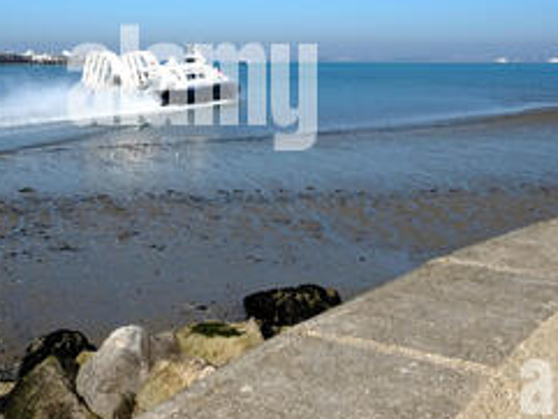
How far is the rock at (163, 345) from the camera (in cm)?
563.7
